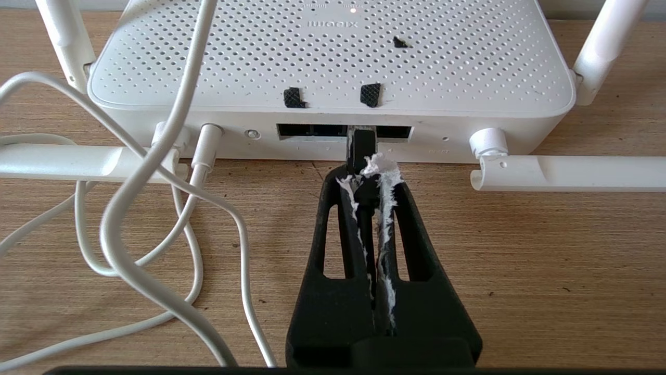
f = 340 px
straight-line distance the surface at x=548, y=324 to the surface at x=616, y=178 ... 60 millimetres
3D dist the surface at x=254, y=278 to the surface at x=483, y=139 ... 106 millimetres
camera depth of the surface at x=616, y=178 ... 126 millimetres
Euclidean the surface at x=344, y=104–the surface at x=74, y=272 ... 126 millimetres
